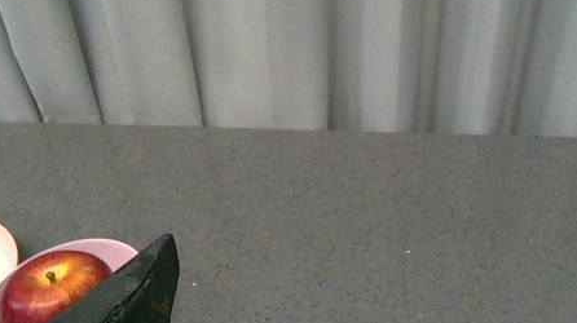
(1) From the camera, how far is the apple seen at 51,295, in meters? No need to be exact. (Use "unknown" if it's out of view.)
Solution: 0.36 m.
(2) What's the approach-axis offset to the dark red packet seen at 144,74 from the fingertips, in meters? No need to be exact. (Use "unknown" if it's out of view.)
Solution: unknown
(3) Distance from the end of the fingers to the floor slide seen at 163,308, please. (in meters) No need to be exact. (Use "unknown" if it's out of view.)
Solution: unknown
